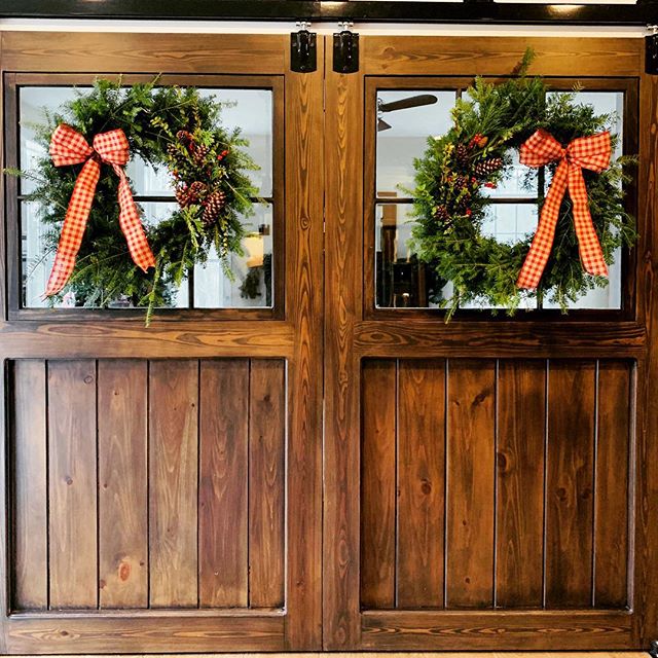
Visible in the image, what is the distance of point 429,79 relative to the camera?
2576mm

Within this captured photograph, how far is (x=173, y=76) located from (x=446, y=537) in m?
1.87

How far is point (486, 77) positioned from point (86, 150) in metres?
1.37

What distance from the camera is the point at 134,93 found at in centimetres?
242

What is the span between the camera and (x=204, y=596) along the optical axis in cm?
265

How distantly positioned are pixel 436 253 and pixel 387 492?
0.87 meters

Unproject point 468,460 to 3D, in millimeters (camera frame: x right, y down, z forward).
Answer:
(497, 467, 2656)

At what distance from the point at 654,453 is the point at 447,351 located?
831 mm

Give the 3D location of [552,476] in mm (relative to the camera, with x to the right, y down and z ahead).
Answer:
(800, 528, 2664)

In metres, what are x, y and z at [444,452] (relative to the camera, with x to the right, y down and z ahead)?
(0.41, 0.44, 2.66)

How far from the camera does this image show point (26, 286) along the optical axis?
8.54ft

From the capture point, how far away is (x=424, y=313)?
2621 millimetres

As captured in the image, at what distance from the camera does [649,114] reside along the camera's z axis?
259 cm

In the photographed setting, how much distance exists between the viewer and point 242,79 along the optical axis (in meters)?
2.56

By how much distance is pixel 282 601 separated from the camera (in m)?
2.67

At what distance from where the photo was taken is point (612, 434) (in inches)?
105

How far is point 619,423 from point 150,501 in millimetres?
1692

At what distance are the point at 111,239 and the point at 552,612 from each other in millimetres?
2015
